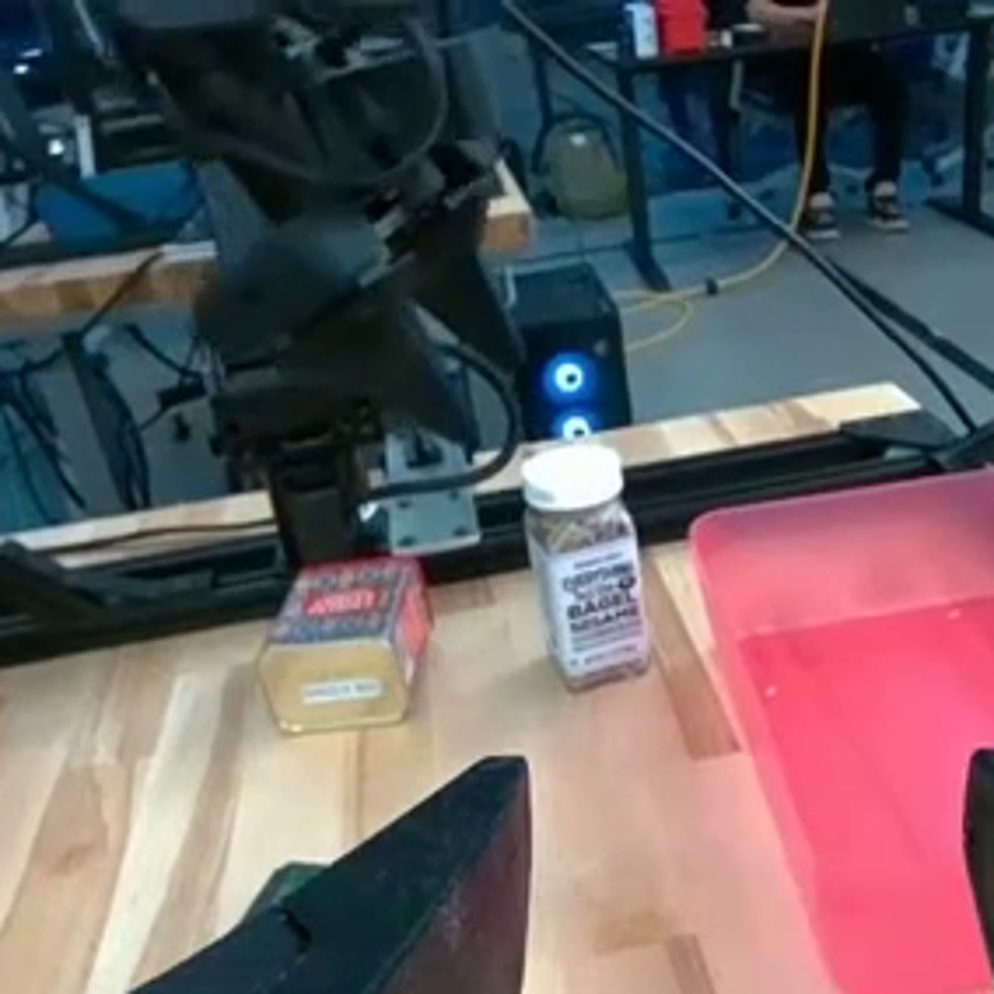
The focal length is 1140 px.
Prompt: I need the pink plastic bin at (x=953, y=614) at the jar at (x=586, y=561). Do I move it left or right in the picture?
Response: Left

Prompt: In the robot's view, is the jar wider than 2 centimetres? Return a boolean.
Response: True

